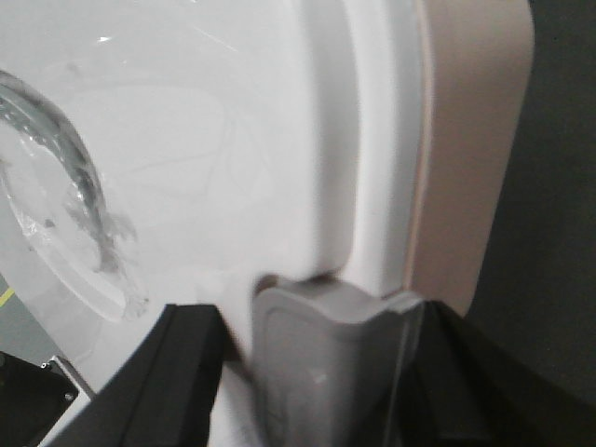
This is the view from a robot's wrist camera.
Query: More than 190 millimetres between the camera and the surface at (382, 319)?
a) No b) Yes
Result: a
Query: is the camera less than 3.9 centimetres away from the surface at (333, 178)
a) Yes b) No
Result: b
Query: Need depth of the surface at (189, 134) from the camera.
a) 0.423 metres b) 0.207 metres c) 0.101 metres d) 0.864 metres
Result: c
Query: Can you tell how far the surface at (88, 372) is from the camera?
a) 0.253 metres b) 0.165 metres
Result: a
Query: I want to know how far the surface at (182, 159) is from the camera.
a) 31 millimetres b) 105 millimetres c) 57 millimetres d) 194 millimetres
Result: b
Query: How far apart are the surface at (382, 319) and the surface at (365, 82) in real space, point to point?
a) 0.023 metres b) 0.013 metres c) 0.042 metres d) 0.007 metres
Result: c
